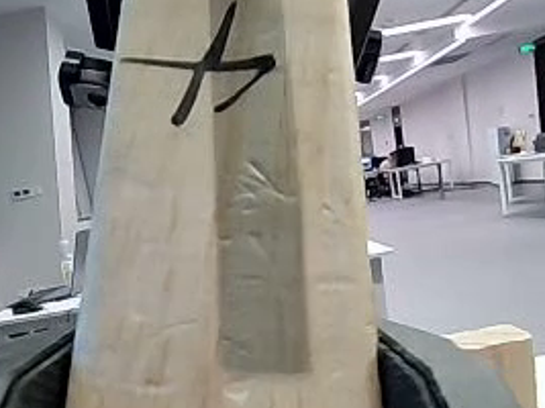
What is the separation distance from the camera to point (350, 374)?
7.9 centimetres

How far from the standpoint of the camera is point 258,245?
8.8 centimetres

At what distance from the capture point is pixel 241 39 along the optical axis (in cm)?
10.7

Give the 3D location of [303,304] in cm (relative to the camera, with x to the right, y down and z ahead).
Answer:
(0.4, 1.4, 8.3)

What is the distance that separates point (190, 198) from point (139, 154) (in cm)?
1.1

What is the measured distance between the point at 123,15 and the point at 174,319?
5.7 centimetres

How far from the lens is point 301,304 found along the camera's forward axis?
0.083 metres

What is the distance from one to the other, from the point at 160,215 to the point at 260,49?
0.034 metres

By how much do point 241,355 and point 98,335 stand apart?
0.019 m

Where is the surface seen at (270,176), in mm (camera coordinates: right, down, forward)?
(0, -4, 94)

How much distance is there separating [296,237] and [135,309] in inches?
0.98

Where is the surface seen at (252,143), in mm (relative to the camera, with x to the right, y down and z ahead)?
(-3, -9, 97)

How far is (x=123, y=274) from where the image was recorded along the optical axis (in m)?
0.084

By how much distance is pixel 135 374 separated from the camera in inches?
2.97

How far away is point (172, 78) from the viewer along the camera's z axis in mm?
102

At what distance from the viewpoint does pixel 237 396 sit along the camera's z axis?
0.075 metres

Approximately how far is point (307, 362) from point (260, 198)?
0.084 feet

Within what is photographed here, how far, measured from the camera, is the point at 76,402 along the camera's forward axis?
73 millimetres
